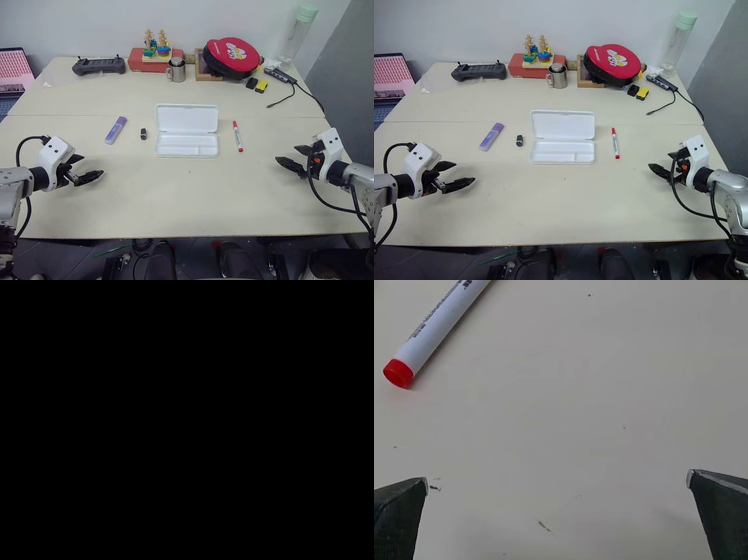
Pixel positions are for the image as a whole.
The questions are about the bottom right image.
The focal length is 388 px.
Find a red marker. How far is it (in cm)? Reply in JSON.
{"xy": [448, 308], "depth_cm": 19.8}
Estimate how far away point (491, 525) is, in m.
0.135
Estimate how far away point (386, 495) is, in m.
0.082
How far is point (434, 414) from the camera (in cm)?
17.7
